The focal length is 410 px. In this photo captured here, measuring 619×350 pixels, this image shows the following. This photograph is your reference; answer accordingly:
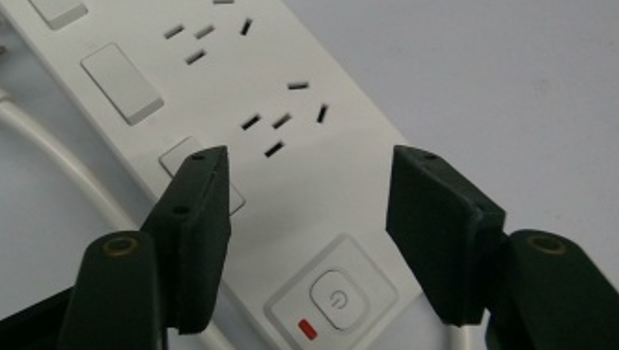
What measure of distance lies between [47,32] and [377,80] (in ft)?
0.43

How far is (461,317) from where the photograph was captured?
81mm

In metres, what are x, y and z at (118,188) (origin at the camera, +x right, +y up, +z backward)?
(-0.072, -0.005, -0.149)

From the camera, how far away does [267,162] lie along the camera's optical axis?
0.14 metres

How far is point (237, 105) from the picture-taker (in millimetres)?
142

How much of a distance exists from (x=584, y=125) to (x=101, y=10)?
222mm

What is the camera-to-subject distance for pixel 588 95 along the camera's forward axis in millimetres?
213

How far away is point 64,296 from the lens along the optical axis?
68 mm

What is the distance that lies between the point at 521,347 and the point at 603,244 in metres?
0.16

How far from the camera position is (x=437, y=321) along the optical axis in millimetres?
164

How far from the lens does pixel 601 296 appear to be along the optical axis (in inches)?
2.48

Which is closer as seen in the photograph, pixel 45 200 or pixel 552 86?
pixel 45 200

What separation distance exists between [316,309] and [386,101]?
0.10 m

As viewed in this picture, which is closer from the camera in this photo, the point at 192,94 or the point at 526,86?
the point at 192,94

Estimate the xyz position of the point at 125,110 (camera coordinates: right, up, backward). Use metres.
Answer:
(-0.061, 0.021, -0.130)

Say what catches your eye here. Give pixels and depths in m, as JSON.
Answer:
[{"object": "strip", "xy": [261, 92], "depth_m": 0.146}, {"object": "power button", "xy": [338, 296], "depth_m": 0.131}, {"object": "red light", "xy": [308, 330], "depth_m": 0.126}]

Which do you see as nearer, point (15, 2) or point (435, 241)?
point (435, 241)

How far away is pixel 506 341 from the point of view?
0.07 metres
